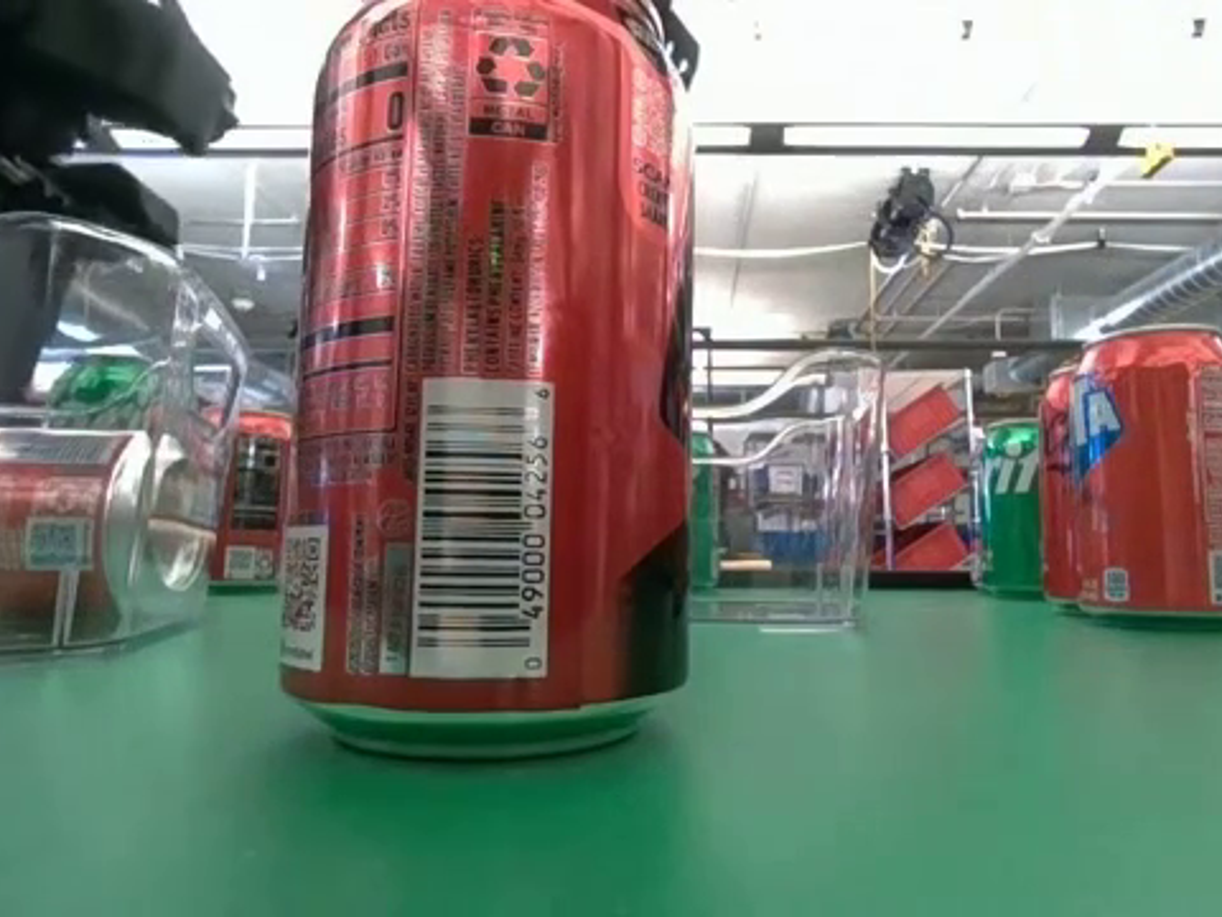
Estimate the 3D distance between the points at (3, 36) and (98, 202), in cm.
10.0
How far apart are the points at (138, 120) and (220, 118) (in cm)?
2.7
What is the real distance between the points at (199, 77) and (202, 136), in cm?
2.0
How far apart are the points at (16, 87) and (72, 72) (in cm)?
2.2
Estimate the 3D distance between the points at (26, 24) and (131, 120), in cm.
4.4
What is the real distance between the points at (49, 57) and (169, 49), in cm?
3.4
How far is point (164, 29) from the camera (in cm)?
27.0
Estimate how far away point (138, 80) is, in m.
0.267
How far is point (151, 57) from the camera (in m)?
0.269
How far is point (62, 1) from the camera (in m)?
0.265
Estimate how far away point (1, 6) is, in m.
0.260
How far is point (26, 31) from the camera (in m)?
0.263
